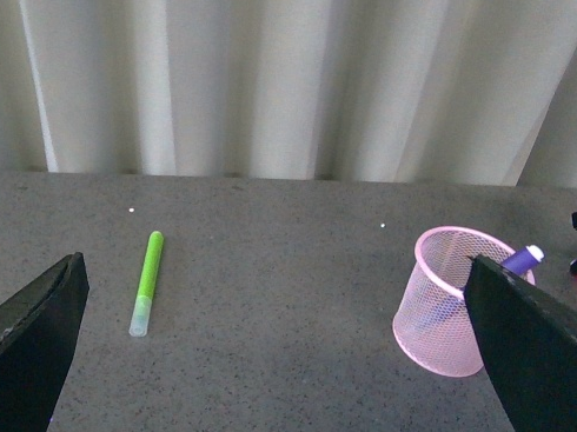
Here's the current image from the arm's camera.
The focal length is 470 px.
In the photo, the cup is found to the right of the gripper.
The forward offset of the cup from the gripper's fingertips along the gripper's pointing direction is 7.2 in.
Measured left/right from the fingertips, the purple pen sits 8.7 in right.
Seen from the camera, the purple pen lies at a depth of 14.3 in.
